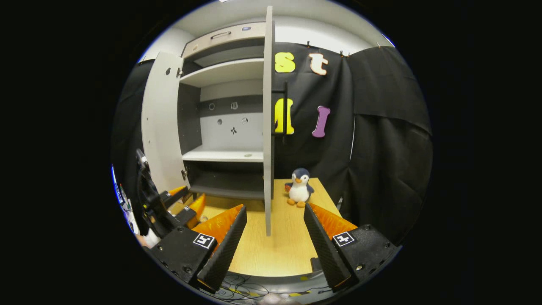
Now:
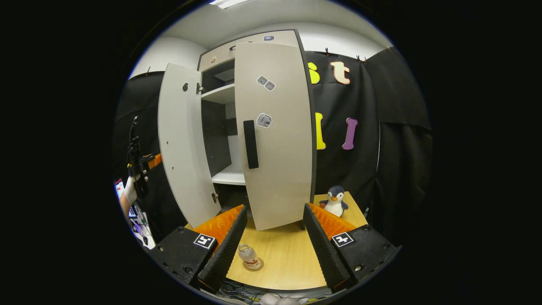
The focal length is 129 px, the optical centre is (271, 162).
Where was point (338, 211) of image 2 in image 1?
[304, 194]
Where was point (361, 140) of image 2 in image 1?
[334, 129]
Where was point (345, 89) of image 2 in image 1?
[320, 79]
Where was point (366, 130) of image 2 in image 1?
[340, 120]
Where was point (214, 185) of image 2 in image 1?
[184, 163]
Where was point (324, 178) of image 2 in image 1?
[293, 164]
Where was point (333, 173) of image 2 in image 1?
[302, 160]
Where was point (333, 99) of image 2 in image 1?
[306, 87]
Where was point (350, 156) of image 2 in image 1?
[322, 144]
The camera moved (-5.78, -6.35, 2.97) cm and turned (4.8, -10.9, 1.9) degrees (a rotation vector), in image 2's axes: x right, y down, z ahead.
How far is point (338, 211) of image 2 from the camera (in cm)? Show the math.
In image 1: (304, 194)
Lens distortion: too large to triangulate
Depth ≈ 54.1 cm
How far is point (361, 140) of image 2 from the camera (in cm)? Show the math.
In image 1: (334, 129)
Lens distortion: too large to triangulate
Depth ≈ 88.8 cm
